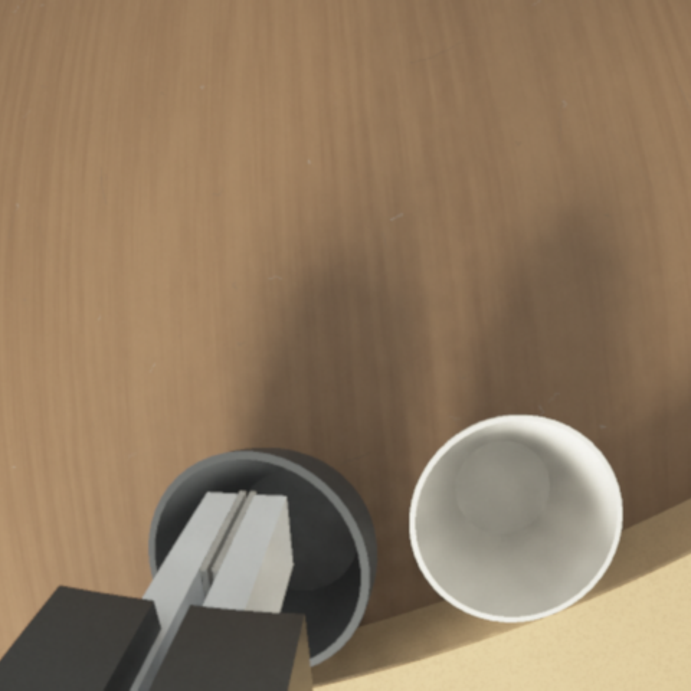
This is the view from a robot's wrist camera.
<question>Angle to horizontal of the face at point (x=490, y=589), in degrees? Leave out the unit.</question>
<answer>83</answer>
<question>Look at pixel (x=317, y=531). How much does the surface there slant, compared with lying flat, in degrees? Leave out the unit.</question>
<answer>0</answer>
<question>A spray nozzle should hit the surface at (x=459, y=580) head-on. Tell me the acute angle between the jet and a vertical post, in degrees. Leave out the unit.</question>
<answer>84</answer>
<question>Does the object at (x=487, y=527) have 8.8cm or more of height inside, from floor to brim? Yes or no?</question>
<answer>no</answer>
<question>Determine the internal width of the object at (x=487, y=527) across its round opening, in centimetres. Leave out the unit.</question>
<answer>5.2</answer>
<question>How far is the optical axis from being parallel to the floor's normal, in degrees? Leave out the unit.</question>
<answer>12</answer>
